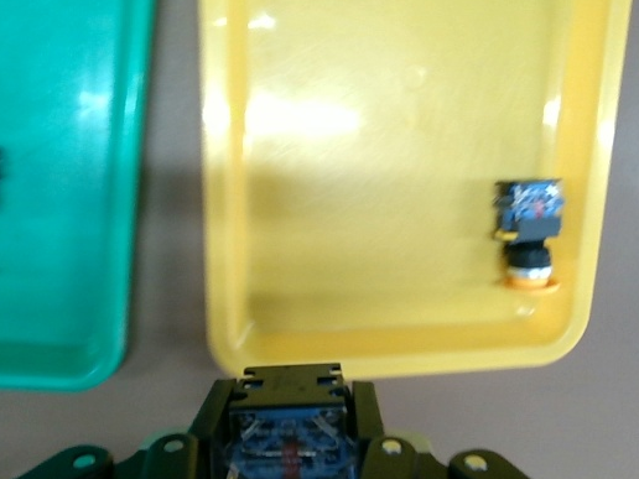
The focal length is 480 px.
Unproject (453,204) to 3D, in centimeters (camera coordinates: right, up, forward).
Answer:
(9.4, 2.4, 33.5)

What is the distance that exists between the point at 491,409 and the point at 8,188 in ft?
1.215

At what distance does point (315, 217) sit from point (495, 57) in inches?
6.42

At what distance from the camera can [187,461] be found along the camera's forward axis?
4.45 inches

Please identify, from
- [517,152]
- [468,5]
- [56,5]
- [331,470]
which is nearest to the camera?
[331,470]

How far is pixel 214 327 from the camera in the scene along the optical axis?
29.5cm

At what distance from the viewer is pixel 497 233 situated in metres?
0.333

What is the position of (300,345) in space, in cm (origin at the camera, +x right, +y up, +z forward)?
(-1.3, -7.2, 32.3)

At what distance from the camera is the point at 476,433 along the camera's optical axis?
0.376 metres

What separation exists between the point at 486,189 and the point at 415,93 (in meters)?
0.085

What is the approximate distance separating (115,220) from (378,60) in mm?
190

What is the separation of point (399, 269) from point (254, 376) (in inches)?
7.81

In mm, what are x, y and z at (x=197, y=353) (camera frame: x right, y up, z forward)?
(-82, -77, 324)

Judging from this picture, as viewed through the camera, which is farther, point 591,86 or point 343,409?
point 591,86

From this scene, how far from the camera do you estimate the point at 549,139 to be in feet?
1.107

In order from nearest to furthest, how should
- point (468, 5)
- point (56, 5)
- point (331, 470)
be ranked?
point (331, 470) < point (56, 5) < point (468, 5)

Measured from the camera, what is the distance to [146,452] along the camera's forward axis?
0.118 m

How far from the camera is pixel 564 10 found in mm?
320

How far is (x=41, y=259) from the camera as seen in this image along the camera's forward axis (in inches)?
11.66

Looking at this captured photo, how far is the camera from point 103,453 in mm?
115

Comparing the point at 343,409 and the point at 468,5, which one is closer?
the point at 343,409

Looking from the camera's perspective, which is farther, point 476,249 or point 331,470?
point 476,249

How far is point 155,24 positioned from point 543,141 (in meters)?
0.268
